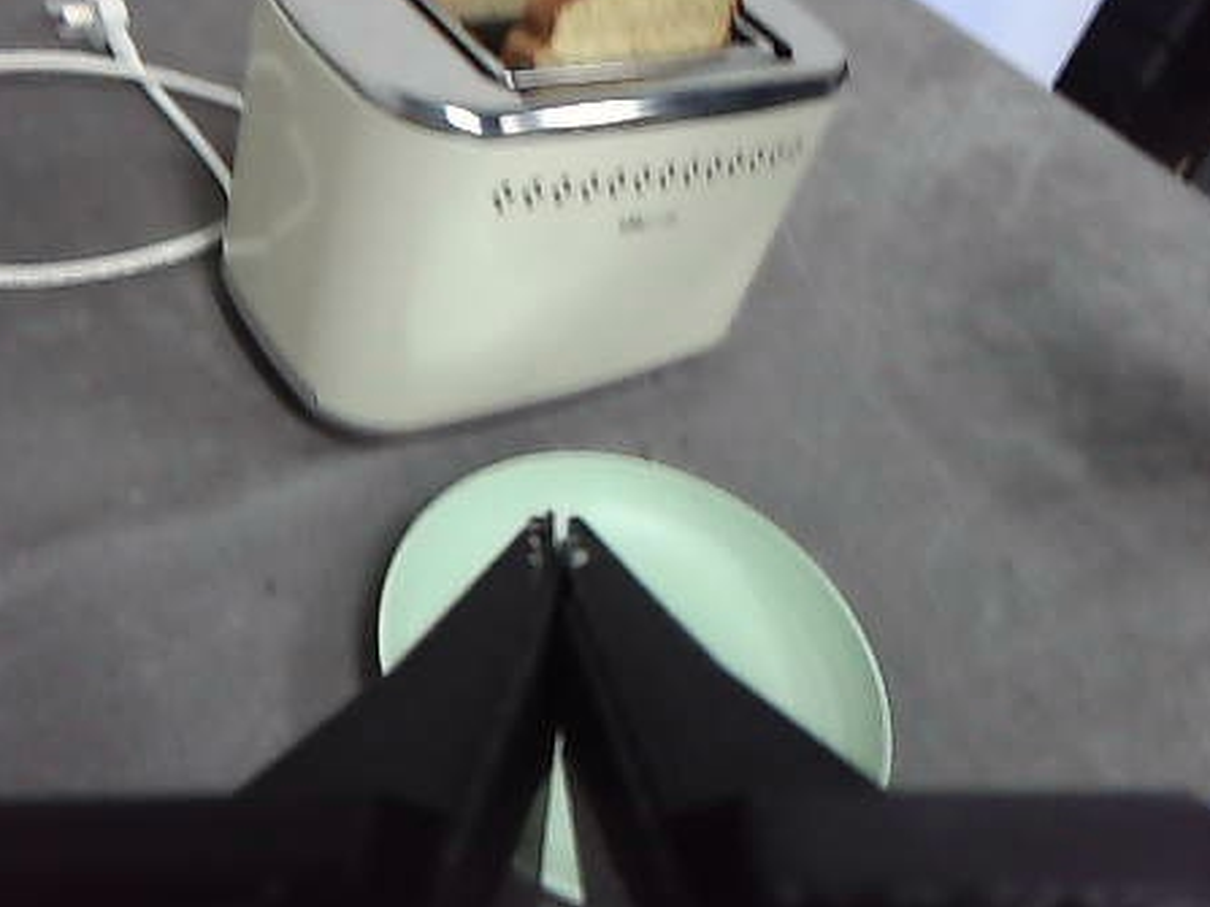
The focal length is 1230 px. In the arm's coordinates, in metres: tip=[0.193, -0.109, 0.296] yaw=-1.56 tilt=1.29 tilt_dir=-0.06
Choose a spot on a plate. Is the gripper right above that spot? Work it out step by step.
Plate: at (753, 607)
Going straight down, the gripper lands: below the image
Gap right in the image ≈ 0.157 m
Gap up in the image ≈ 0.245 m
Image right, in the arm's axes = (cos(yaw), sin(yaw)) = (cos(-1.56), sin(-1.56)) = (0.011, -1.000)
Image up, in the arm's axes = (-sin(yaw), cos(yaw)) = (1.000, 0.011)
Move = gap right * image right + gap up * image up = 0.157 * (0.011, -1.000) + 0.245 * (1.000, 0.011) = (0.247, -0.154) m
New position = tip + move = (0.193, -0.109) + (0.247, -0.154) = (0.440, -0.263) m
Distance to move = sqrt(0.247^2 + (-0.154)^2) = 0.291 m
Lined up (within 0.02 m)? 0.291 >= 0.02, so no
